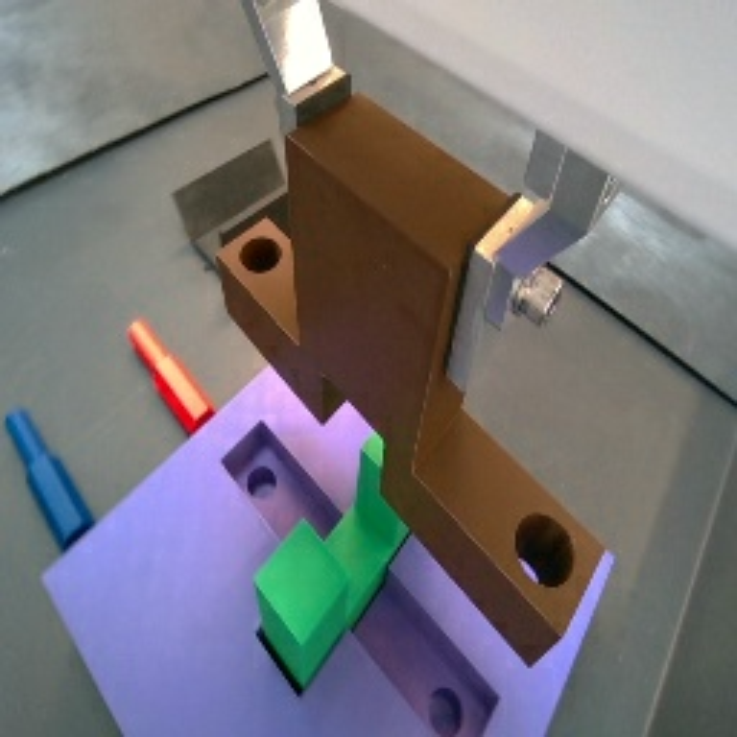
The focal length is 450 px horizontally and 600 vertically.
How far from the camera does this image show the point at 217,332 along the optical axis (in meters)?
0.401

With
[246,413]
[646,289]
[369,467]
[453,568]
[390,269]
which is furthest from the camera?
[646,289]

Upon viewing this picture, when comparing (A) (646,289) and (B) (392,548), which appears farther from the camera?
(A) (646,289)

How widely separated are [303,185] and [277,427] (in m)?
0.171

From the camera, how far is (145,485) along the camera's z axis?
0.266 metres

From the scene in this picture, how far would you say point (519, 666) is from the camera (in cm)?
23.5

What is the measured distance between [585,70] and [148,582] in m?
0.257

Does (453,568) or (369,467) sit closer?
(453,568)

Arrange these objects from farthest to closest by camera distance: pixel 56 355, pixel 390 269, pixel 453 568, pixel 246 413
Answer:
pixel 56 355
pixel 246 413
pixel 453 568
pixel 390 269

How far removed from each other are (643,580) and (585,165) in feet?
1.039

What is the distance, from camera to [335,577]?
0.639 ft

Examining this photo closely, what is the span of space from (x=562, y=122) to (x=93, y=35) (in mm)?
611

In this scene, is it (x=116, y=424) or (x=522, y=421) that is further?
(x=522, y=421)

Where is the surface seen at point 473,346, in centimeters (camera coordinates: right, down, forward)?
(3.2, -0.5, 12.7)

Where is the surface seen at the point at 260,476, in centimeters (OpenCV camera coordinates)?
(-6.7, 5.3, 30.6)

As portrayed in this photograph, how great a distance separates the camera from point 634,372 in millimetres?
418

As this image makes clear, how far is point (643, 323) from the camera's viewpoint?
17.25 inches

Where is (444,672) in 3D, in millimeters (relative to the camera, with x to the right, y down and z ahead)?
(47, 126, 250)

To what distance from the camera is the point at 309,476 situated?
0.924 ft

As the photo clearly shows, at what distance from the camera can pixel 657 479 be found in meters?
0.363

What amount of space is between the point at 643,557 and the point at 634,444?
78 mm

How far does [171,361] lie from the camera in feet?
1.165

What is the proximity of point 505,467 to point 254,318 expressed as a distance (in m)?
0.126
